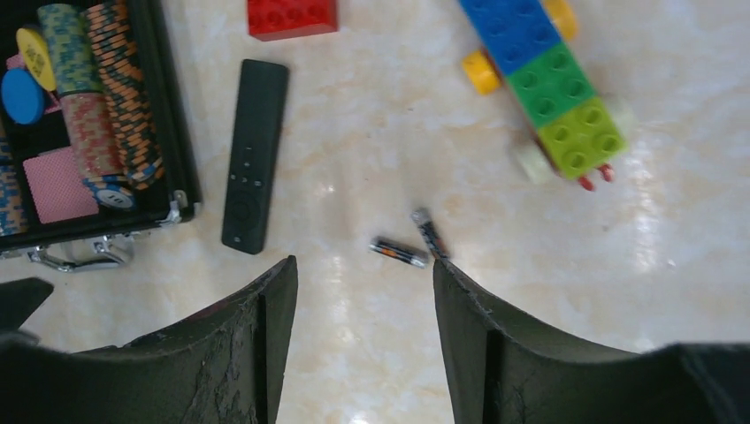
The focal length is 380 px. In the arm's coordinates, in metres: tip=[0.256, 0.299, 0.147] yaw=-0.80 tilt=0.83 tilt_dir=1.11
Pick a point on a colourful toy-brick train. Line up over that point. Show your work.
Colourful toy-brick train: at (548, 79)
Where the gripper would land: (431, 227)
Error right in the image: about 0.068 m
Error up in the image: about 0.084 m
Image right, in the arm's axes = (cos(yaw), sin(yaw)) = (cos(-0.80), sin(-0.80)) = (0.697, -0.717)
Image up, in the arm's axes = (-sin(yaw), cos(yaw)) = (0.717, 0.697)
Move = error right * image right + error up * image up = 0.068 * (0.697, -0.717) + 0.084 * (0.717, 0.697) = (0.108, 0.010) m
Goal = tip + move = (0.256, 0.299) + (0.108, 0.010) = (0.364, 0.309) m
Length of the move = sqrt(0.108^2 + 0.010^2) = 0.108 m
Lined up before moving (within 0.02 m)? 0.108 >= 0.02, so no
